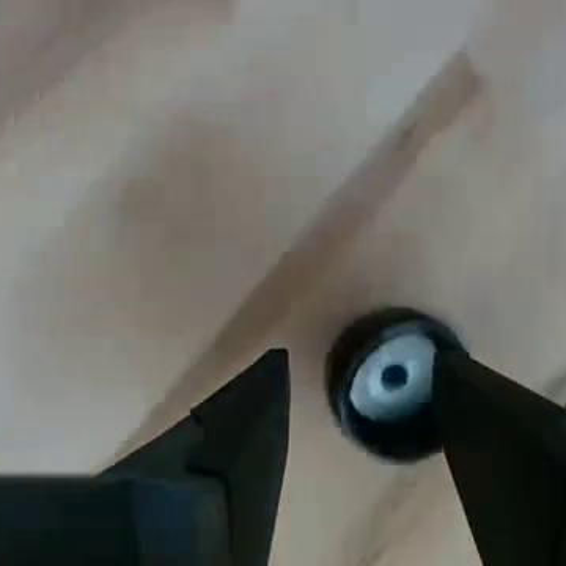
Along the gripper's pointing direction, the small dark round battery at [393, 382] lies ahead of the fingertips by 1.3 cm.
